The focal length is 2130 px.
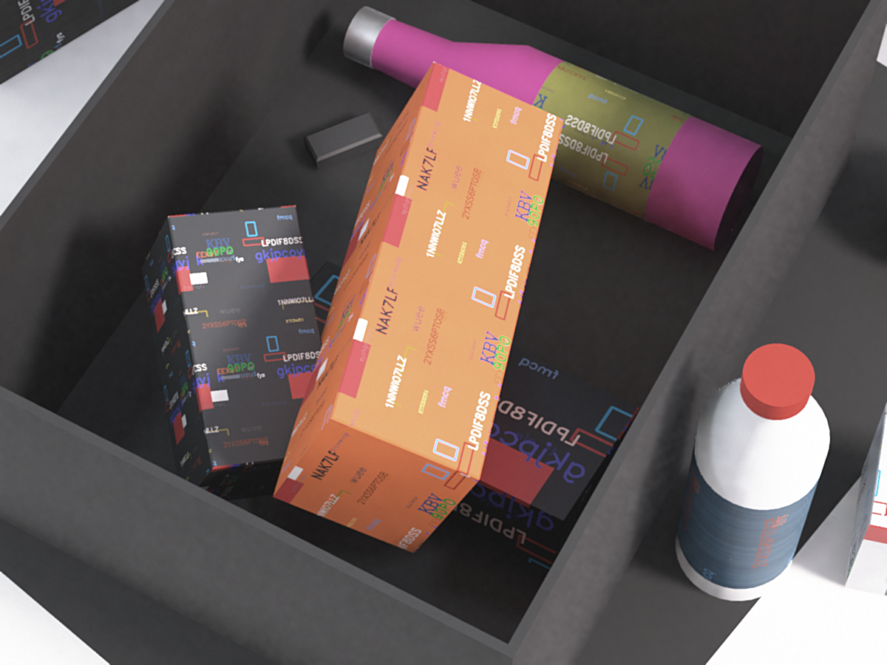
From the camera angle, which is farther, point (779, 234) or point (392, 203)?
point (779, 234)

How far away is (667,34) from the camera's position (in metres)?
1.149

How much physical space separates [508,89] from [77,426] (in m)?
0.332

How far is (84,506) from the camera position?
977mm

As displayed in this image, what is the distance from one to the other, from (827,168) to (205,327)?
343 millimetres

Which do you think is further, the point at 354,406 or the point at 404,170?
the point at 404,170

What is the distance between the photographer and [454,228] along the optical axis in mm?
948

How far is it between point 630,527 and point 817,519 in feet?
0.385

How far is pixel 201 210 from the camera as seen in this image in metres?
1.152

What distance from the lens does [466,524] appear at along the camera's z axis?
40.38 inches

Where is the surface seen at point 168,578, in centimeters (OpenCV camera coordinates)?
(-13.0, 11.6, 100.4)

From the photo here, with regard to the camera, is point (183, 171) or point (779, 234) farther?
point (183, 171)

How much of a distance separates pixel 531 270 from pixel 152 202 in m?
0.202

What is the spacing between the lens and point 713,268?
3.703 ft

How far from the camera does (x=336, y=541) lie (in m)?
1.056

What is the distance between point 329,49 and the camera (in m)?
1.203

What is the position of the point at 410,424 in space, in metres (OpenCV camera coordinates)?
(-0.014, 0.038, 0.886)
